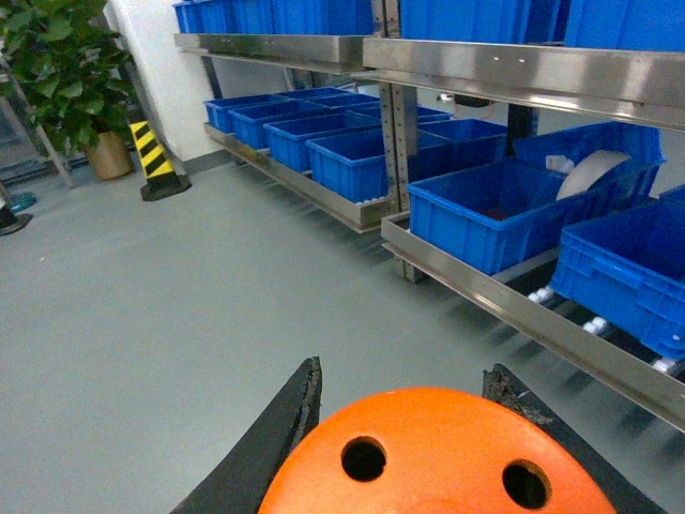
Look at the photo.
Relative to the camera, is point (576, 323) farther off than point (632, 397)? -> Yes
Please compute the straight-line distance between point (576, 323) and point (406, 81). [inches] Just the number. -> 29.6
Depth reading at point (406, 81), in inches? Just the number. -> 43.8
